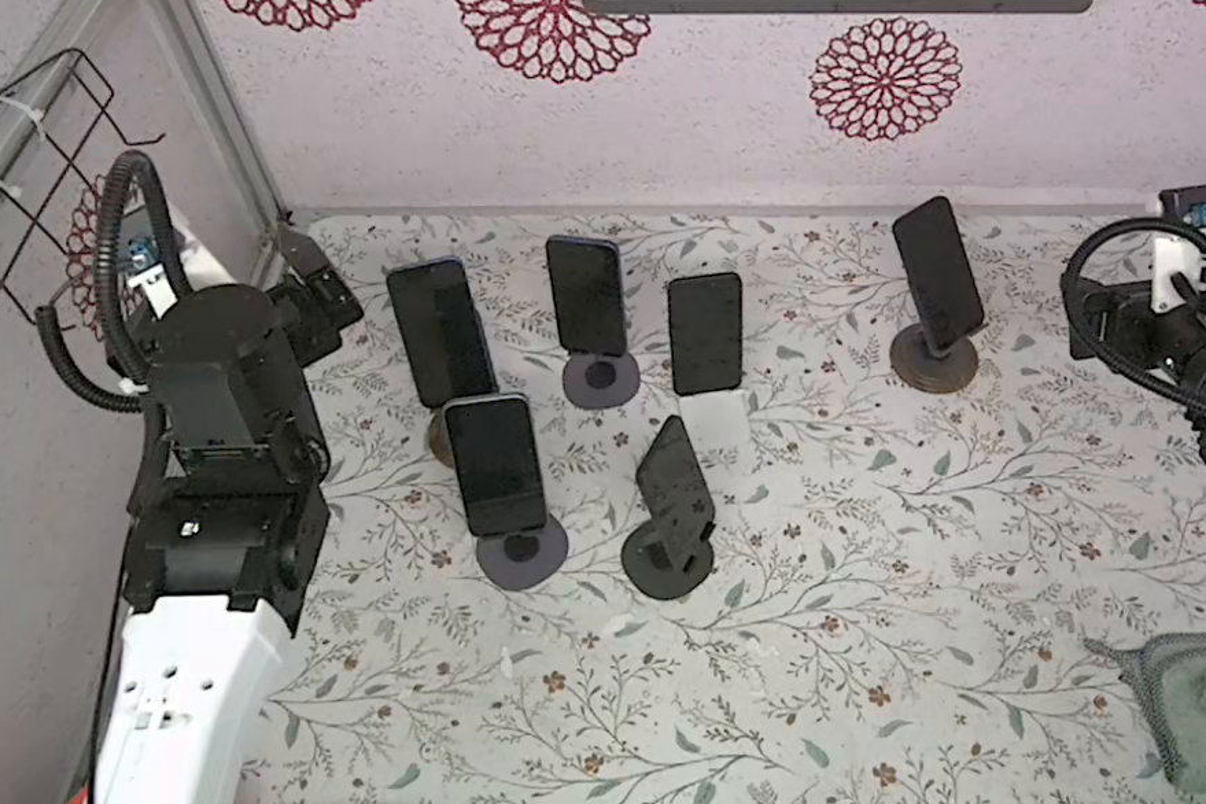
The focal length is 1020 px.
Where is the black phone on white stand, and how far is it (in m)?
(701, 301), 0.960 m
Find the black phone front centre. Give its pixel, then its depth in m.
(675, 486), 0.875 m
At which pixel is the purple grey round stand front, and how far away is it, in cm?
(516, 561), 95.2 cm
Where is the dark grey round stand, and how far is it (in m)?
(666, 560), 0.886 m
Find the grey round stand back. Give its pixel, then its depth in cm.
(598, 383), 108.4 cm
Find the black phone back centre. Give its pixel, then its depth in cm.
(590, 303), 99.6 cm
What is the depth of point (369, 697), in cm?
87.2
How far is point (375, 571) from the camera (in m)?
0.950
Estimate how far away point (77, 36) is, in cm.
86.4
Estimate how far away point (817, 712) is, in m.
0.865
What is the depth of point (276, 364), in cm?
53.0
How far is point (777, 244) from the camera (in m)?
1.214
